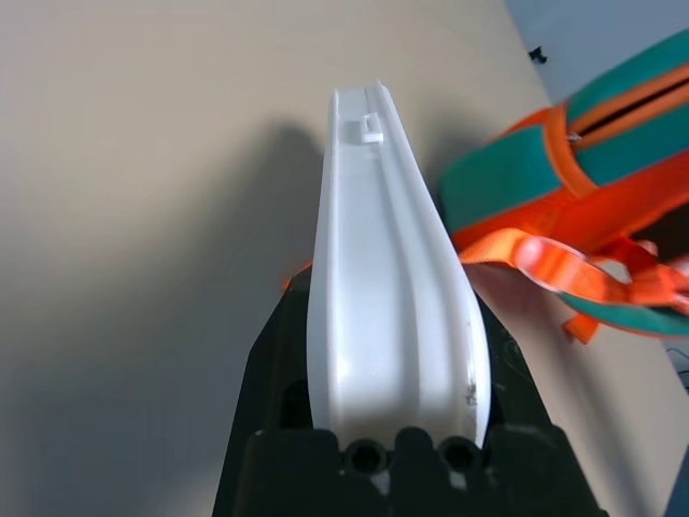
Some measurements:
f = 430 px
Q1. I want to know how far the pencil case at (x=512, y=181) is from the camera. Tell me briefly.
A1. The distance between the lens and the pencil case at (x=512, y=181) is 298 millimeters.

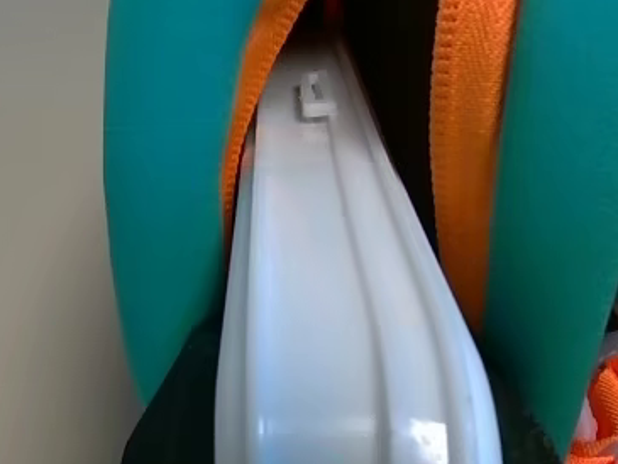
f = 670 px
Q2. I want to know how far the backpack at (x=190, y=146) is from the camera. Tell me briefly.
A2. The distance between the lens and the backpack at (x=190, y=146) is 102 millimeters.

